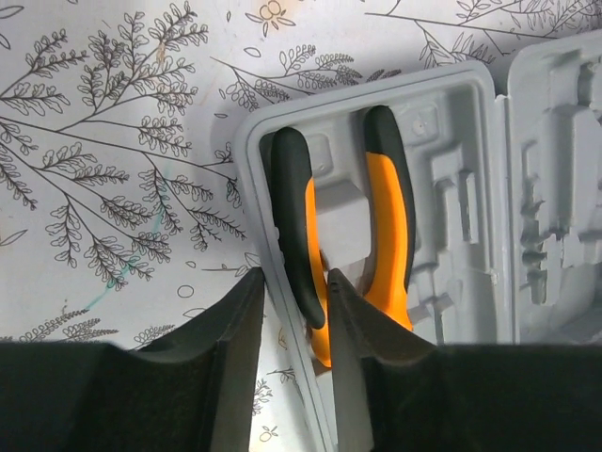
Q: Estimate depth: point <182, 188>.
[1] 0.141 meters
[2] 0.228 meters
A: [1] 0.141 meters
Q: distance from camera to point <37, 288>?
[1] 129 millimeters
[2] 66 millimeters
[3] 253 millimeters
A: [1] 129 millimeters
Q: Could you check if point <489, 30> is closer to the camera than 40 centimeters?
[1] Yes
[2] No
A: [1] Yes
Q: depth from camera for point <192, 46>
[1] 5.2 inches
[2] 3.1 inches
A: [1] 5.2 inches
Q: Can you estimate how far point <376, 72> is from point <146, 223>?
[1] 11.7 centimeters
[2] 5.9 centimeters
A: [1] 11.7 centimeters
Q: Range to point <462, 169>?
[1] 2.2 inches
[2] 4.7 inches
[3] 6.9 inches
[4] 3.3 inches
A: [3] 6.9 inches
